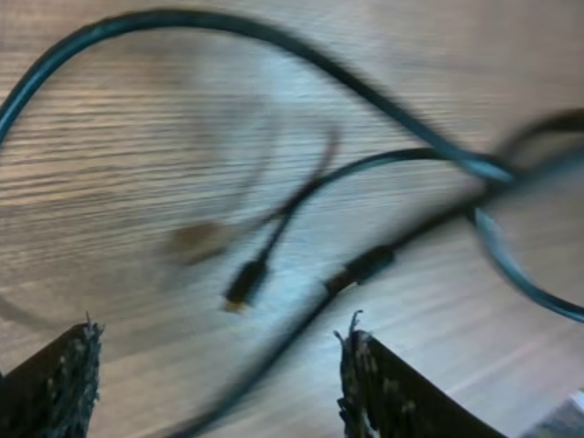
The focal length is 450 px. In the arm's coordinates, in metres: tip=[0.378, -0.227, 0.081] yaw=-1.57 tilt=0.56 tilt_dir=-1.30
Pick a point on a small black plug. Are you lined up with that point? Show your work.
Small black plug: pixel (240, 294)
Where the gripper would land: (99, 213)
Gap right in the picture ≈ 0.067 m
Gap up in the picture ≈ -0.057 m
Picture right, in the arm's axes = (cos(yaw), sin(yaw)) = (cos(-1.57), sin(-1.57)) = (0.001, -1.000)
Picture up, in the arm's axes = (-sin(yaw), cos(yaw)) = (1.000, 0.001)
Move = gap right · picture right + gap up · picture up = 0.067 · (0.001, -1.000) + (-0.057) · (1.000, 0.001) = (-0.057, -0.067) m
Target = tip + move = (0.378, -0.227) + (-0.057, -0.067) = (0.321, -0.294) m
Length of the move = √((-0.057)² + (-0.067)²) = 0.088 m
Lined up (within 0.02 m)? 0.088 ≥ 0.02, so no
